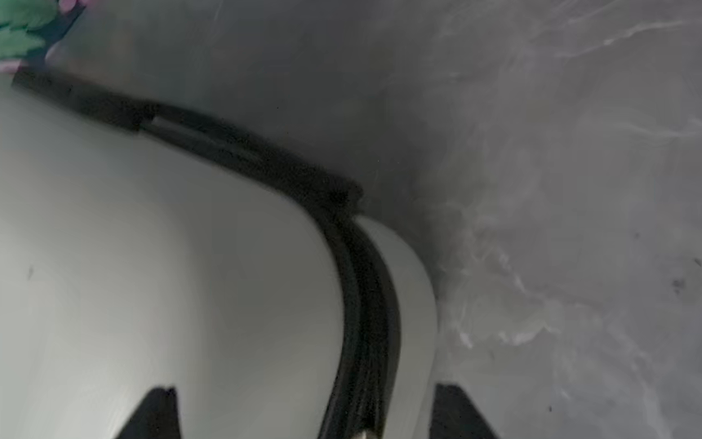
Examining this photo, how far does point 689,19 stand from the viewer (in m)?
0.255

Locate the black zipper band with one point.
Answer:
(366, 306)

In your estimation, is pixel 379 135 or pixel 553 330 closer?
pixel 553 330

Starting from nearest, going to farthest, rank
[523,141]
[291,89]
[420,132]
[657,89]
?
[657,89]
[523,141]
[420,132]
[291,89]

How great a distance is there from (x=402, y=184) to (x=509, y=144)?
0.062 meters

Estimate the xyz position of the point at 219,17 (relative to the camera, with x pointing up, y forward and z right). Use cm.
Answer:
(14.5, 39.3, -10.0)

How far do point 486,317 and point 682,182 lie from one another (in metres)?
0.106

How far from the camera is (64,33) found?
0.514 m

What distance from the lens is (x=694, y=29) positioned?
0.832ft

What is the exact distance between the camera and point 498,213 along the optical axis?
0.968 ft

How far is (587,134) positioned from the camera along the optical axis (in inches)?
10.83

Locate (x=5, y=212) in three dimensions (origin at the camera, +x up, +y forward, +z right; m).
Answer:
(0.002, 0.148, -0.097)

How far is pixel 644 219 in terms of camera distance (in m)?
0.265

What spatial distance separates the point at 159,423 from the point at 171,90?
0.365m

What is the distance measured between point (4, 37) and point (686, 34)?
0.548 meters

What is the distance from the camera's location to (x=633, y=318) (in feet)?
0.877

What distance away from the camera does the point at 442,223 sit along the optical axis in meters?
0.309

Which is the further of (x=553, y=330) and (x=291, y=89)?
(x=291, y=89)
